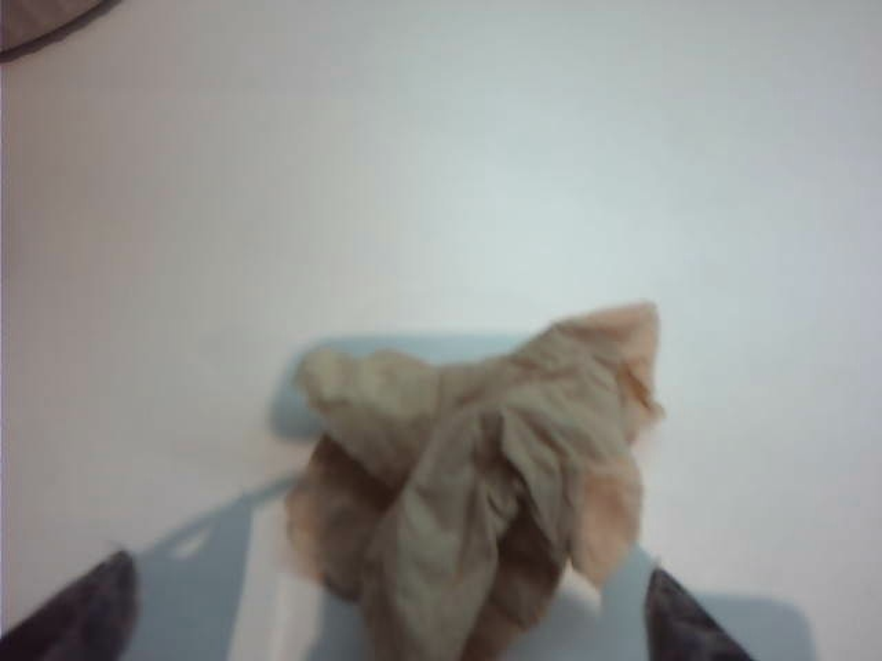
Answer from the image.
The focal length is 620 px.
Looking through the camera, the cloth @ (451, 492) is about 4 in away.
